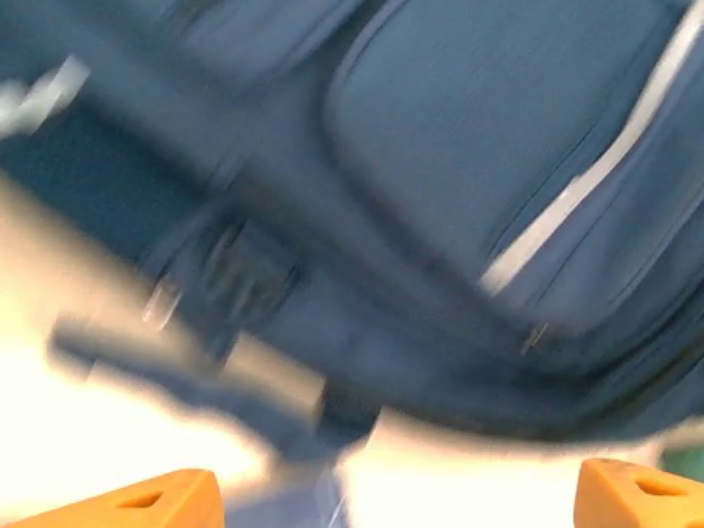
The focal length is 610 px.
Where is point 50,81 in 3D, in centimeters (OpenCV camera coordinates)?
(-10.5, -6.4, 21.7)

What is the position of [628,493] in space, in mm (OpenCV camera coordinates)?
(35, 29, 75)

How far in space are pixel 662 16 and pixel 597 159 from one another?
0.096 metres

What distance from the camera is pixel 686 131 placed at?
26.5 centimetres

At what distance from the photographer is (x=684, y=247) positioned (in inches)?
10.05

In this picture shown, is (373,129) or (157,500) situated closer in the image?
(157,500)

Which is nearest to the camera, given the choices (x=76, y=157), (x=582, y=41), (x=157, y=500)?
(x=157, y=500)

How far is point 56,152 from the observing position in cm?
21.5

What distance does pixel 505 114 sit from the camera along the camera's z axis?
247mm

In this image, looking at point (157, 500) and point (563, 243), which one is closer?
point (157, 500)

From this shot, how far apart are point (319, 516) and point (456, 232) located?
0.122 meters

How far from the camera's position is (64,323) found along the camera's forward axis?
23.2 cm

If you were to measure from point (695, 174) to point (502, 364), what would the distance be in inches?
4.80

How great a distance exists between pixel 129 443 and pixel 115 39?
145 mm

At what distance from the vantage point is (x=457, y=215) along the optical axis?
0.229 meters

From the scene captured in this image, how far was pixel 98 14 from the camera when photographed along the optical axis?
0.218 meters

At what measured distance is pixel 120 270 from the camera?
24.3 centimetres

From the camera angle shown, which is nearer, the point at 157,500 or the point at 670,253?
the point at 157,500

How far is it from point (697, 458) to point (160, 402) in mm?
255

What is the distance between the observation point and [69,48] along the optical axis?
0.217m

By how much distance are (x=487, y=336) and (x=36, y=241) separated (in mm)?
178

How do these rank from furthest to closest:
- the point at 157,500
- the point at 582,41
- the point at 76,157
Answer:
1. the point at 582,41
2. the point at 76,157
3. the point at 157,500

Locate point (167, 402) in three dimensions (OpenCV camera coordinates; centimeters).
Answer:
(-7.0, 5.3, 23.5)
